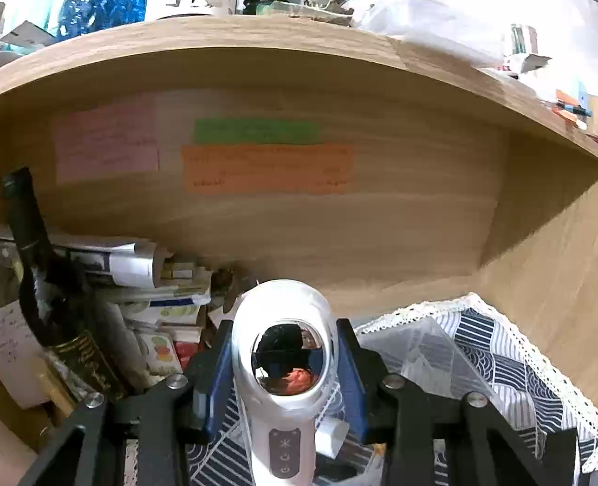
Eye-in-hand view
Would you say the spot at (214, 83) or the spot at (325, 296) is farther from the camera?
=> The spot at (325, 296).
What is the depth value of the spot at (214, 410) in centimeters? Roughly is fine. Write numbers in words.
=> Seven centimetres.
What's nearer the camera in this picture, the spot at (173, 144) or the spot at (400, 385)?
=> The spot at (400, 385).
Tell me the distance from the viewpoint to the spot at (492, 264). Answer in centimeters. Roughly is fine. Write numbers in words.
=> Forty-six centimetres.
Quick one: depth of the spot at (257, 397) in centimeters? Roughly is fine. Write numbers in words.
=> Ten centimetres.
